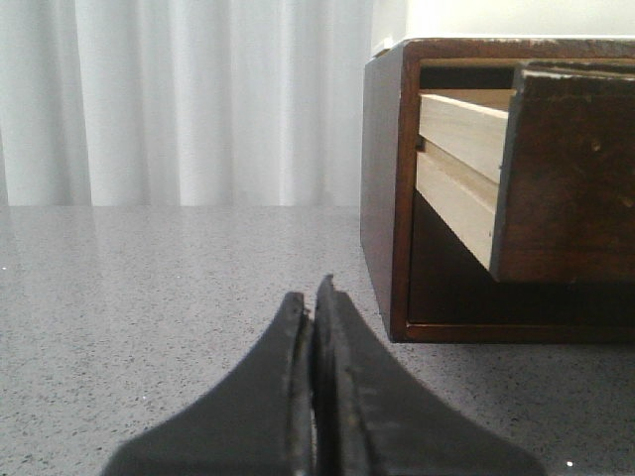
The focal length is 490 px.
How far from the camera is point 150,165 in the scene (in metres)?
0.768

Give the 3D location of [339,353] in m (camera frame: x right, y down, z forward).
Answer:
(0.004, 0.024, 0.085)

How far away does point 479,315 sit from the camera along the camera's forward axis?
352 mm

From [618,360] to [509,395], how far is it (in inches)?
3.78

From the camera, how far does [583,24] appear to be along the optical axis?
0.999 feet

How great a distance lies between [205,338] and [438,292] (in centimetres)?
17.4

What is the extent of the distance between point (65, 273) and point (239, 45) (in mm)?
408

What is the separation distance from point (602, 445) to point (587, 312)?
119 mm

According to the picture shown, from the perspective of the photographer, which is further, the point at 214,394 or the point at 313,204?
the point at 313,204

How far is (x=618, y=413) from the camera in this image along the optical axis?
0.278m

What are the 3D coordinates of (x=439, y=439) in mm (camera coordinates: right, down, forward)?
(14, 26, 57)

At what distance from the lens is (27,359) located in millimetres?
338

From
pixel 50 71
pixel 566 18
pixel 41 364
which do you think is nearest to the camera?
pixel 566 18

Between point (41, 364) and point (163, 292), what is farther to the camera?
point (163, 292)

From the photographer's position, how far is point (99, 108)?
0.741 metres

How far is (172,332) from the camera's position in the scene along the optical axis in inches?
14.71

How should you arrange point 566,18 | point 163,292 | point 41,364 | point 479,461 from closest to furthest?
point 479,461 → point 566,18 → point 41,364 → point 163,292

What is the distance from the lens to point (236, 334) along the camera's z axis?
0.369 meters

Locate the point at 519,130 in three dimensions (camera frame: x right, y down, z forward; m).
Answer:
(0.069, -0.029, 0.168)

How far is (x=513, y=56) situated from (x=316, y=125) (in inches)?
18.64

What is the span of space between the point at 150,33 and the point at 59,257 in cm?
35.8

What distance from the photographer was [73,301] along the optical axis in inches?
16.96

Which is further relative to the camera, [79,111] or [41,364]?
[79,111]
